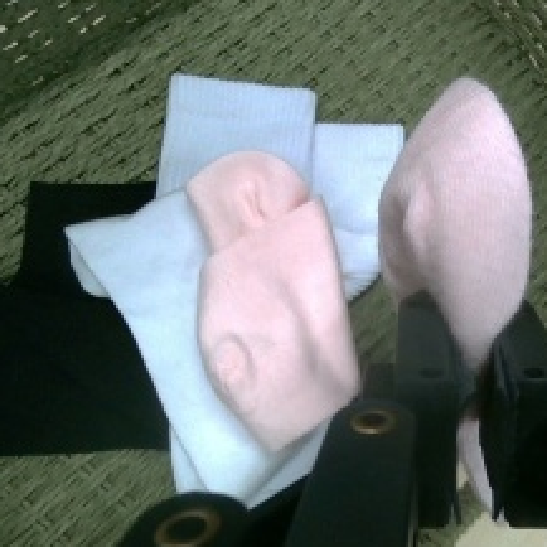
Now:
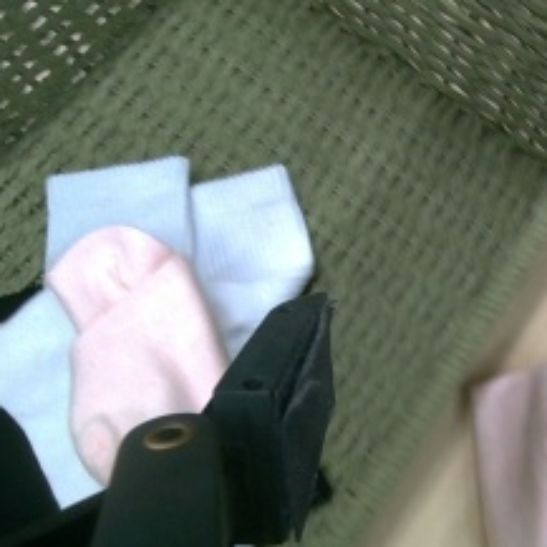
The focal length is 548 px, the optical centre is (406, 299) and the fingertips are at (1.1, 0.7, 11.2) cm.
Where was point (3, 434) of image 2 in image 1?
[108, 326]
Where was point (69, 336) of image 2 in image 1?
[188, 246]
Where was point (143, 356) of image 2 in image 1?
[275, 286]
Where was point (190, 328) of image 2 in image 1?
[320, 270]
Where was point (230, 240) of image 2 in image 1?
[340, 185]
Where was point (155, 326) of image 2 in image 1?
[288, 260]
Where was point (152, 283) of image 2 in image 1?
[291, 218]
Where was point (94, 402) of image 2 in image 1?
[225, 320]
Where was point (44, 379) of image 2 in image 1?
[157, 282]
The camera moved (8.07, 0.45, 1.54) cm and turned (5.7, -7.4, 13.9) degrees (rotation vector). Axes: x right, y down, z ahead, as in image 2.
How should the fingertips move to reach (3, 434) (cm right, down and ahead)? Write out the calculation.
Same point in image 1: (108, 326)
Lens distortion: small
Corrected for the turn = (108, 326) rotated by (-5.7, 7.4, -13.9) degrees = (210, 437)
Shift in x = 210 − 3 = 207 px
Pixels from centre = 210 − 406 = -196 px
Depth = (focal length × move right − pixels from centre × move ahead) ÷ shift = (548 × 8.07 − (-196) × 1.54) ÷ 207 = (4422.36 − (-301.84)) ÷ 207 = 4724.2 ÷ 207 = 22.8 cm
Right of the camera ≈ -17.0 cm
Down from the camera ≈ 5.7 cm
Offset = (right, down, depth) − fingertips = (-17.0, 5.7, 22.8) − (1.1, 0.7, 11.2) = (-18.1, 5.0, 11.6) cm
Would the fingertips close on that exact spot? no
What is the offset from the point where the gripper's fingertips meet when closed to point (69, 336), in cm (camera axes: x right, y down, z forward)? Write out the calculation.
Same point in image 1: (188, 246)
Lens distortion: small
Corrected for the turn = (188, 246) rotated by (-5.7, 7.4, -13.9) degrees = (266, 345)
Shift in x = 266 − 69 = 197 px
Pixels from centre = 266 − 406 = -140 px
Depth = (focal length × move right − pixels from centre × move ahead) ÷ shift = (548 × 8.07 − (-140) × 1.54) ÷ 197 = (4422.36 − (-215.6)) ÷ 197 = 4637.96 ÷ 197 = 23.5 cm
Right of the camera ≈ -14.6 cm
Down from the camera ≈ 1.6 cm
Offset = (right, down, depth) − fingertips = (-14.6, 1.6, 23.5) − (1.1, 0.7, 11.2) = (-15.7, 0.9, 12.3) cm
Would the fingertips close on that exact spot? no
